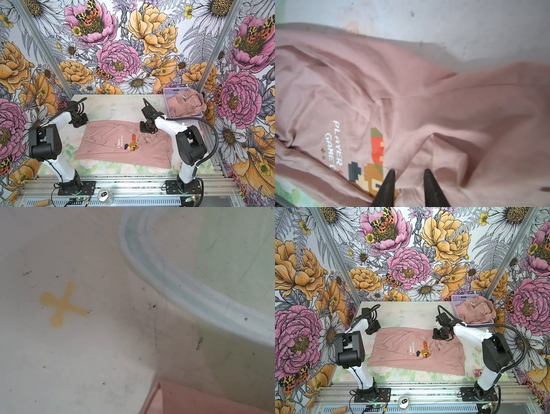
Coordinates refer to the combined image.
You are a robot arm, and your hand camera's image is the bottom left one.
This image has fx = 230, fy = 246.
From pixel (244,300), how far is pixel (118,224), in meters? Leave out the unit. 0.085
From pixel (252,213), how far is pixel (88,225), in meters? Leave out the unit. 0.096
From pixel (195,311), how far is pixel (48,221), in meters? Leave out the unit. 0.090
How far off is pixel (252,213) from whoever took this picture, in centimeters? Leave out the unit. 13.3
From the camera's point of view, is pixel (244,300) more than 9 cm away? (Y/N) Y.
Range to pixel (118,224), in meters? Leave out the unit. 0.135
